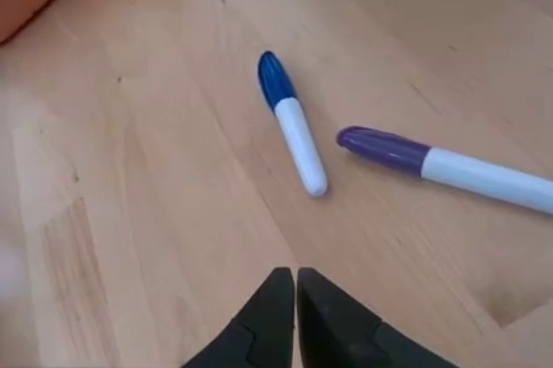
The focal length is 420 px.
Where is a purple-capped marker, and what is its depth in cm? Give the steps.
Location: (442, 166)
Edges: (456, 186), (465, 156)
Size in the image = √((465 − 456)² + (186 − 156)²) = 31 px
True size ≈ 1.1 cm
Depth = focal length × true size / size in the image = 420 × 1.1 / 31 = 14.9 cm
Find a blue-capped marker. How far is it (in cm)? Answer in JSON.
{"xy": [275, 83], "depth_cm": 20.3}
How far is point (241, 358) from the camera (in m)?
0.062
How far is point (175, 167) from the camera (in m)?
0.225
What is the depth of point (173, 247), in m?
0.203
